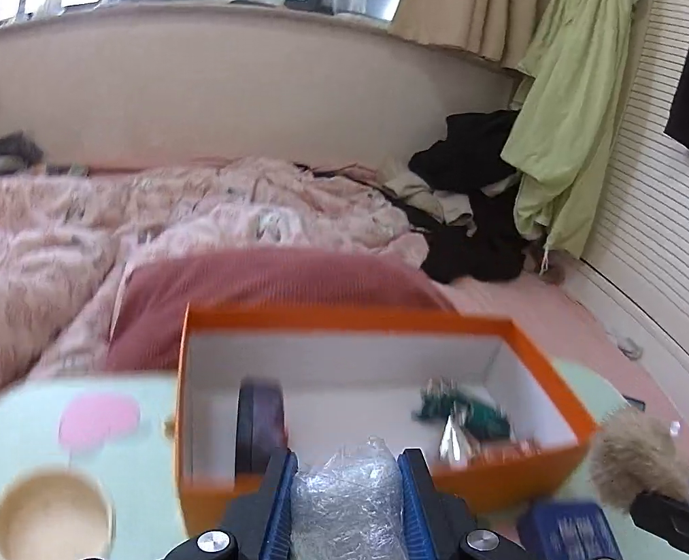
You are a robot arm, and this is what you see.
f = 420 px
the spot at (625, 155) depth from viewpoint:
0.927 meters.
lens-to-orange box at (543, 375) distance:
0.269 meters.
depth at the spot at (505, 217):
1.200 meters.
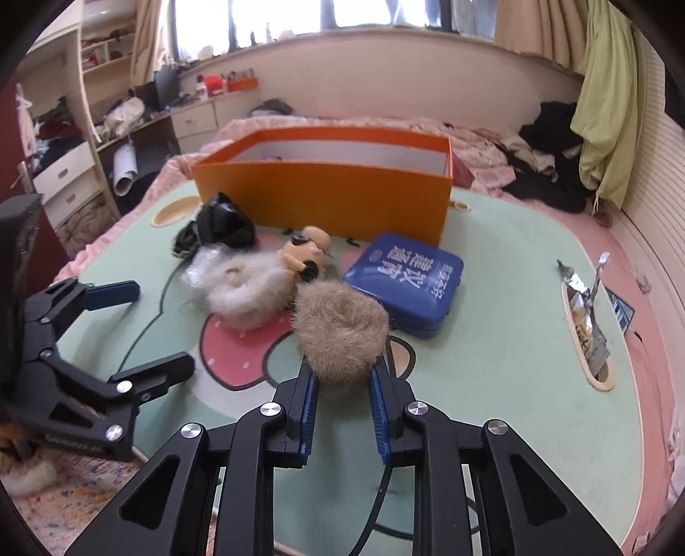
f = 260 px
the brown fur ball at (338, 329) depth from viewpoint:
0.115 meters.
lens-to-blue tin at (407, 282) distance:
0.151 meters.
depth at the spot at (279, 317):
0.163 meters.
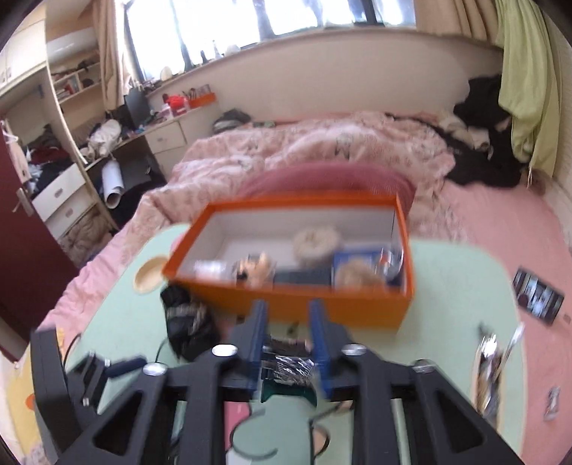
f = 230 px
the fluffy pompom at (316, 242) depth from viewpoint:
0.262 meters.
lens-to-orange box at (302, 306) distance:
0.184 meters.
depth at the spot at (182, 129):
1.210 meters.
